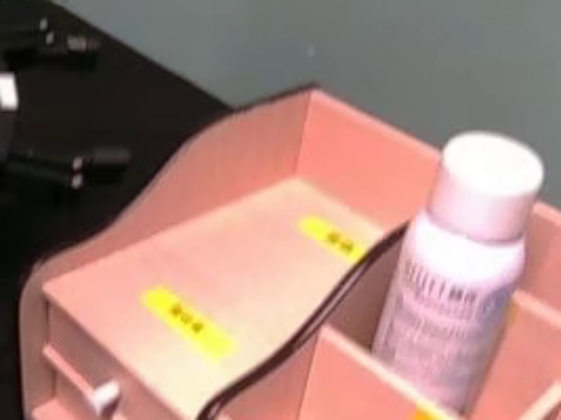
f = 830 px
Q1. If I'm looking through this camera, how far away is point [438, 414]?
A1. 31.1 centimetres

Q2. camera to point [221, 360] distance pls
A2. 35.0 centimetres

Q3. Let me know the depth of point [513, 3].
A3. 53.8 centimetres

Q4. i need the depth for point [284, 22]
A4. 68.6 centimetres

Q5. Camera distance of point [255, 320]?
A5. 37.5 centimetres

Q6. Which is the more distant of point [358, 393] and point [133, 110]?
A6. point [133, 110]

